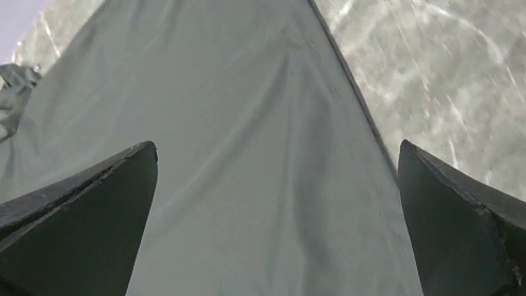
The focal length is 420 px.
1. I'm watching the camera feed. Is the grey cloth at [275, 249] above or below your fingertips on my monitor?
below
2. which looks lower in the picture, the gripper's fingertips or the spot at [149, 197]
the spot at [149, 197]
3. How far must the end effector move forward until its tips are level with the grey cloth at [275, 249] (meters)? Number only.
0.036
